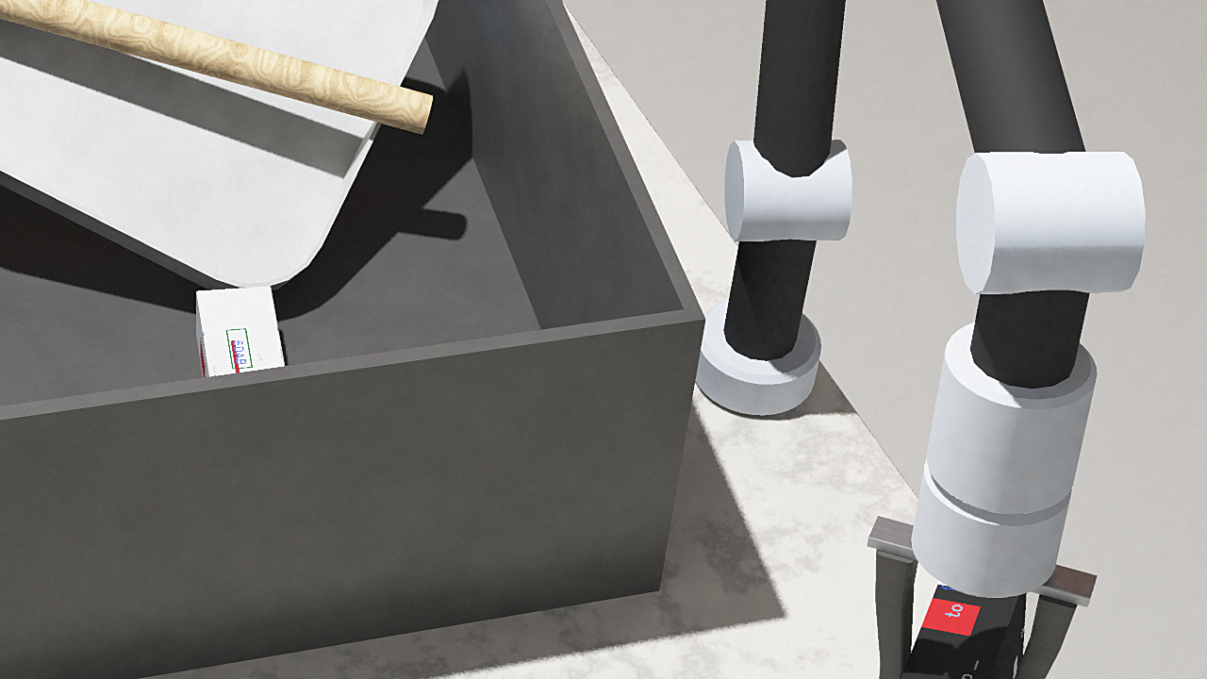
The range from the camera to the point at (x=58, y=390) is 178 cm.
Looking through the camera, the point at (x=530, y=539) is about 165 cm away.
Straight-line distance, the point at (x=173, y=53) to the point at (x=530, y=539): 39 cm.
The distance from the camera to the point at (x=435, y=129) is 198 cm.
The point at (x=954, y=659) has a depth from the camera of 140 cm.
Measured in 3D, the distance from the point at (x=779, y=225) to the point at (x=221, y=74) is 36 cm.
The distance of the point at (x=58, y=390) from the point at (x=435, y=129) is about 34 cm.
